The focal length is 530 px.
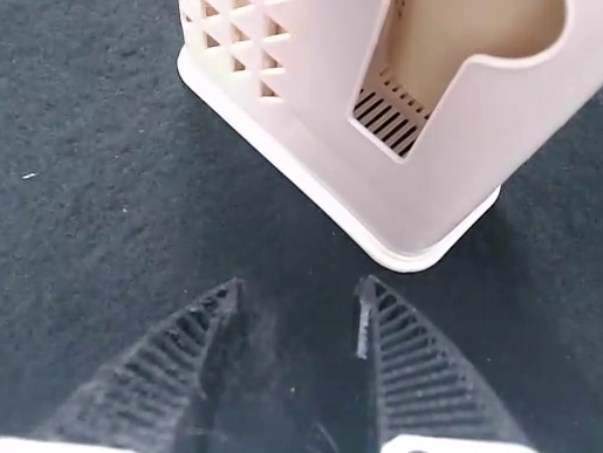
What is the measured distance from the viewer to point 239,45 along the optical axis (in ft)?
0.60

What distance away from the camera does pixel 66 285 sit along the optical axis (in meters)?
0.18

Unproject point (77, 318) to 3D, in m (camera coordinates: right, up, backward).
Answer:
(-0.076, -0.032, -0.180)

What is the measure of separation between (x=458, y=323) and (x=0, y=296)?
0.16m

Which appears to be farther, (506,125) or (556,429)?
(556,429)

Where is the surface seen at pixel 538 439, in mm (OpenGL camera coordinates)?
(80, -72, -188)

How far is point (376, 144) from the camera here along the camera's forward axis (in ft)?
0.55

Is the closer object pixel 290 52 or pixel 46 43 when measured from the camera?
pixel 290 52

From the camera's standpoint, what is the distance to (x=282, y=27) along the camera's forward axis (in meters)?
0.16

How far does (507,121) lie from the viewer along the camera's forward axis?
124 mm

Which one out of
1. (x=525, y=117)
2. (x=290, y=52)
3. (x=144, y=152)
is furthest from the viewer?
(x=144, y=152)

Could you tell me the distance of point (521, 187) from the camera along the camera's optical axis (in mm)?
228

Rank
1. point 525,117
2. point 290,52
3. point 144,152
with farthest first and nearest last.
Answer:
point 144,152 → point 290,52 → point 525,117

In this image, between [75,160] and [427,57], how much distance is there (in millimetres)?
139

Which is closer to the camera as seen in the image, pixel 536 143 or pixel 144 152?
pixel 536 143

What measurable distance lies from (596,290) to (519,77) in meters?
0.13

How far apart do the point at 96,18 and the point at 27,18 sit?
0.097 ft

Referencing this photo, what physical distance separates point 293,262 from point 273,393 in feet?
0.15

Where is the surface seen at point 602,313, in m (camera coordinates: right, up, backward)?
(0.114, -0.033, -0.209)

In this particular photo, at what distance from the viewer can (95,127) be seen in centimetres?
21.0

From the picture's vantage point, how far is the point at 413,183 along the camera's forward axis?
166 mm

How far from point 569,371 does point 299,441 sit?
0.331ft

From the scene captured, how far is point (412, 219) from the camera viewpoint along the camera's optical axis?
0.18 m
